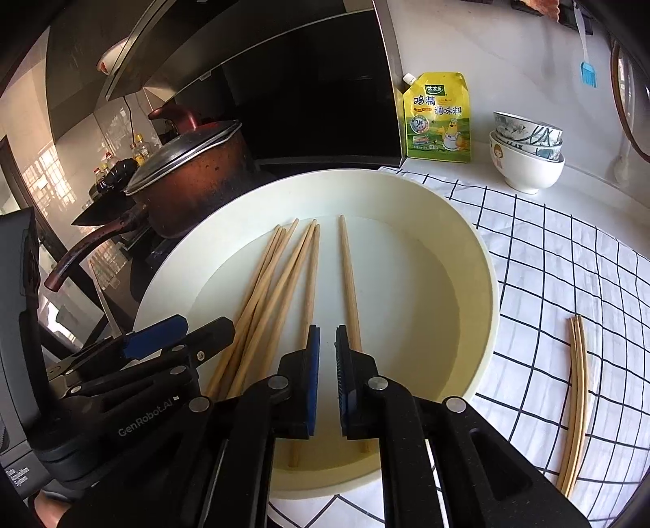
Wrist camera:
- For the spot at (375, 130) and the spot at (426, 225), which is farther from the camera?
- The spot at (375, 130)
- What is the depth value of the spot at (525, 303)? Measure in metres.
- About 0.184 metres
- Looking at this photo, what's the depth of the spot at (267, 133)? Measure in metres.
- About 0.502 metres
